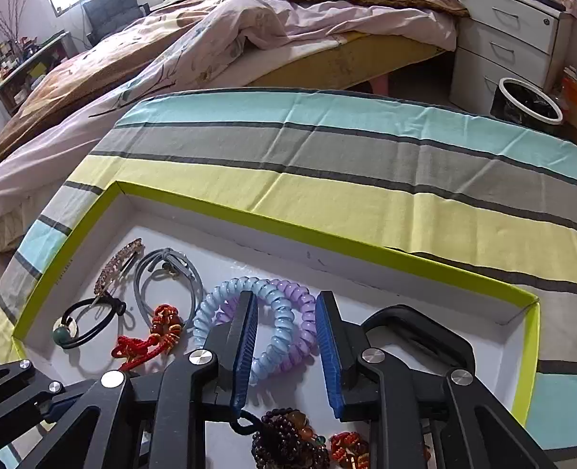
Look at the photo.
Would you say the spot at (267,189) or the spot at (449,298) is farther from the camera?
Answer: The spot at (267,189) is the farther one.
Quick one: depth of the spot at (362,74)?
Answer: Close to 0.78 meters.
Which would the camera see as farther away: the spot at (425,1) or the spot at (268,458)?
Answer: That would be the spot at (425,1).
